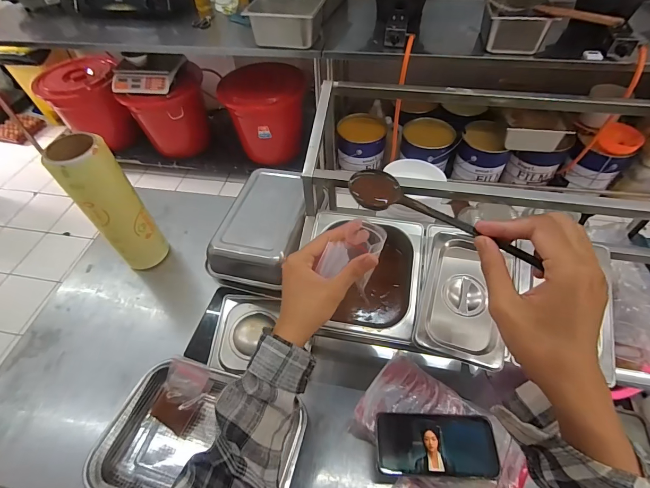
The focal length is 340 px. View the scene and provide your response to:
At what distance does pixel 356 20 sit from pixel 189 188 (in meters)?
1.455

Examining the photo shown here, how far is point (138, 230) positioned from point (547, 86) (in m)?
2.001

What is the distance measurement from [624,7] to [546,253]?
1823 mm

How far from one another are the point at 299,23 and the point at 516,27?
89.0 cm

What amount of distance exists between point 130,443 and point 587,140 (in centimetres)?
218.5

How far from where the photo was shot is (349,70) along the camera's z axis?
7.183ft

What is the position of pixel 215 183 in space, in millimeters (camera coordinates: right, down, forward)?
(-719, -400, 2272)

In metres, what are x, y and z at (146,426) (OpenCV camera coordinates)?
(-0.307, 0.313, 0.592)

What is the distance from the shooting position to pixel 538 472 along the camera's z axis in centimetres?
28.5

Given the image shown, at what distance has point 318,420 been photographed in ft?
1.963

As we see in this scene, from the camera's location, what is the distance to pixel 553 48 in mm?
1651

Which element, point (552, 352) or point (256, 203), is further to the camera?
point (256, 203)

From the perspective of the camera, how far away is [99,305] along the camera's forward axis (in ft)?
2.494

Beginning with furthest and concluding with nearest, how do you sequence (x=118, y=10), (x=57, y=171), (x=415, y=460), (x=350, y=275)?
(x=118, y=10) → (x=57, y=171) → (x=415, y=460) → (x=350, y=275)

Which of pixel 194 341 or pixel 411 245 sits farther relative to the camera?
pixel 194 341

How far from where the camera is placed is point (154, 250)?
0.795m

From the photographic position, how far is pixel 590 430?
227mm

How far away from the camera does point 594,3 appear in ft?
4.727

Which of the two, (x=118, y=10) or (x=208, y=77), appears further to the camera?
(x=208, y=77)

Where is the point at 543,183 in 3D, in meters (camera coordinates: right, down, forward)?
(1.207, -0.336, 1.905)

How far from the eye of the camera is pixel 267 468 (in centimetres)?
35.4

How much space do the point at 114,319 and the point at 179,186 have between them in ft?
5.661

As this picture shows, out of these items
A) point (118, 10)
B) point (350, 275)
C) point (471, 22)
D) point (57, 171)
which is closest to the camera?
point (350, 275)
